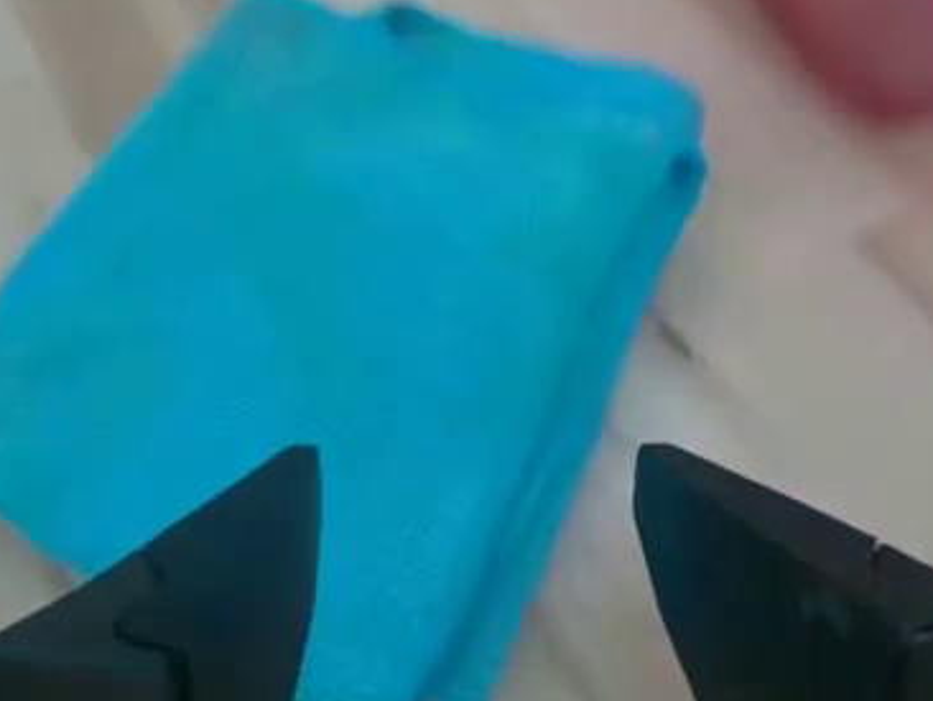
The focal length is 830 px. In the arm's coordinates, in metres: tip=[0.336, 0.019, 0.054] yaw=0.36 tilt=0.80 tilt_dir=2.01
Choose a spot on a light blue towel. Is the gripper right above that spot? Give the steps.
Light blue towel: at (337, 271)
Going straight down, the gripper lands at: (480, 549)
Offset right in the picture ≈ -0.030 m
Offset up in the picture ≈ 0.062 m
Picture right, in the arm's axes = (cos(yaw), sin(yaw)) = (cos(0.36), sin(0.36)) = (0.936, 0.352)
Picture up, in the arm's axes = (-sin(yaw), cos(yaw)) = (-0.352, 0.936)
Move = offset right × picture right + offset up × picture up = -0.030 × (0.936, 0.352) + 0.062 × (-0.352, 0.936) = (-0.050, 0.047) m
Goal = tip + move = (0.336, 0.019) + (-0.050, 0.047) = (0.286, 0.066) m
Distance to move = √((-0.050)² + 0.047²) = 0.069 m
Lined up (within 0.02 m)? 0.069 ≥ 0.02, so no
